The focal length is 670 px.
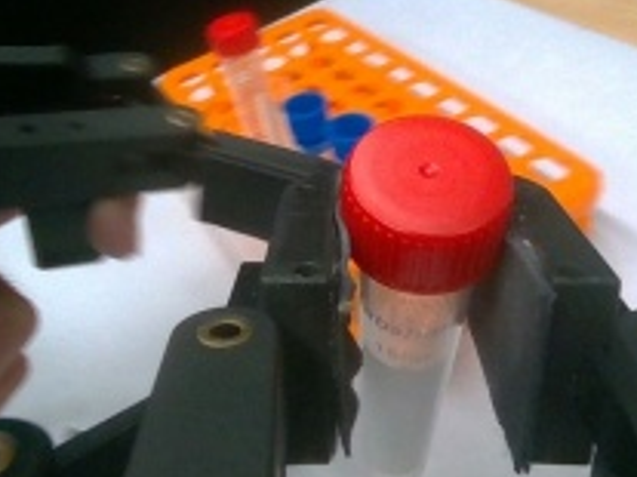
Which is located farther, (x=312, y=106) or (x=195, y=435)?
(x=312, y=106)

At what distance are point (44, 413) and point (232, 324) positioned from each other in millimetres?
278

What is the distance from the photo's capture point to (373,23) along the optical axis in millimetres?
508

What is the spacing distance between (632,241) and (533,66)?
165 millimetres

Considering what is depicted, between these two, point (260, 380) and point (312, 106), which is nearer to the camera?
point (260, 380)

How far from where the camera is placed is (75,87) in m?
0.158

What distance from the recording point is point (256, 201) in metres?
0.156

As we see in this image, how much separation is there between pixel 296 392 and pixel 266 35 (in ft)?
1.284

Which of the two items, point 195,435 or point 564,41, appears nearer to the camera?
point 195,435

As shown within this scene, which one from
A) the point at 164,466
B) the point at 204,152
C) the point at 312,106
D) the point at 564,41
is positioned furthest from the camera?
the point at 564,41

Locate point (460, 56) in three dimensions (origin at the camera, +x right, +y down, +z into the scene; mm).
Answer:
(98, -126, 452)

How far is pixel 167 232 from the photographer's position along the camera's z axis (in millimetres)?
378

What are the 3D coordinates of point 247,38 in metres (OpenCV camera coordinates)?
(-0.029, -0.082, 0.271)

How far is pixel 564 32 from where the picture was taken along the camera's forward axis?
447mm

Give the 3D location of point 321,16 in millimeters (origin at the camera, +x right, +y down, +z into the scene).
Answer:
(2, -146, 431)

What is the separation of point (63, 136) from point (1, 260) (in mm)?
275

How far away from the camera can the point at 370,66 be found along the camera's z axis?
1.247ft

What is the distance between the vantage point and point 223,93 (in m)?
0.385

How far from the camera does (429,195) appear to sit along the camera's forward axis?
0.073 meters

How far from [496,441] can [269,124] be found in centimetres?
15.6

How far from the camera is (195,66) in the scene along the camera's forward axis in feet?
1.363

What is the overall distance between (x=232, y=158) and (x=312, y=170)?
0.060ft

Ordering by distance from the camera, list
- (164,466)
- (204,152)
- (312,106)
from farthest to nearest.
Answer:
(312,106) → (204,152) → (164,466)
